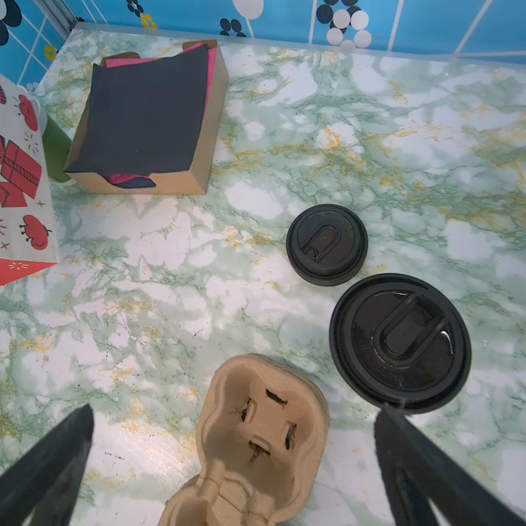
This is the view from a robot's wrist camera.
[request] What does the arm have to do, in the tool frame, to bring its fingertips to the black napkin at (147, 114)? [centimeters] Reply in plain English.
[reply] Go 11.5 cm left, 7.1 cm up and 40.1 cm forward.
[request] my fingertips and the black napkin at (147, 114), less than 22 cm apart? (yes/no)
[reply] No
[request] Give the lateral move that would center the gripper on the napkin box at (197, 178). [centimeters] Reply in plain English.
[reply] My estimate is 3.8 cm left.
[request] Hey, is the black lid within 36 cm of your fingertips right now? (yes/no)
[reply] Yes
